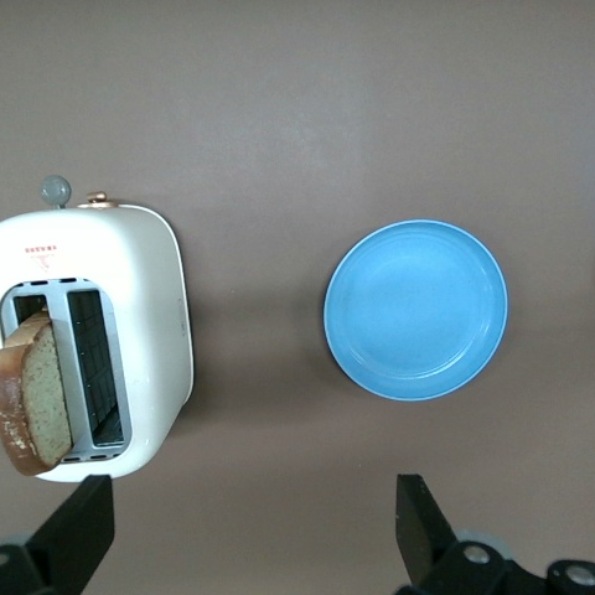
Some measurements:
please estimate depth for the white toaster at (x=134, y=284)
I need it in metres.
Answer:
0.369 m or so.
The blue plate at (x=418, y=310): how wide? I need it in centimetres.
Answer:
The blue plate at (x=418, y=310): about 19.8 cm.
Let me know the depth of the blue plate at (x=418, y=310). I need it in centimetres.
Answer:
Close to 53.2 cm.
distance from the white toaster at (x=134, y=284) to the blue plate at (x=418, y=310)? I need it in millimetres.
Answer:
Around 310 mm.
